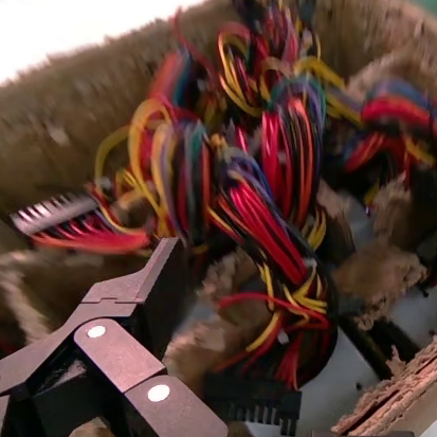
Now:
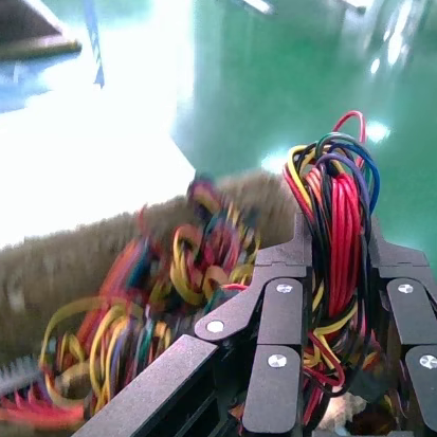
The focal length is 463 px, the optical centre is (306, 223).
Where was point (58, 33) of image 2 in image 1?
out of view
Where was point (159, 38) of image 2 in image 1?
out of view
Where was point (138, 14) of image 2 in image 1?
out of view
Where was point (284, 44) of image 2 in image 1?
out of view
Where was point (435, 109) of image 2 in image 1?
out of view
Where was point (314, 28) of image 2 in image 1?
out of view
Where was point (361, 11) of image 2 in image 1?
out of view
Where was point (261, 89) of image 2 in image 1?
out of view
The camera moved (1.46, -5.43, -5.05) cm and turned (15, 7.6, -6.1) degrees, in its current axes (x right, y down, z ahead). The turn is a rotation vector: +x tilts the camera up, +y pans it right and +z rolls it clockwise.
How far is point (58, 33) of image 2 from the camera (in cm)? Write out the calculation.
Same point in image 1: out of view, so can't triangulate
Estimated depth ≈ 153.4 cm
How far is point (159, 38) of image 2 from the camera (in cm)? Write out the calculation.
Same point in image 1: out of view, so can't triangulate
Estimated depth ≈ 265.9 cm
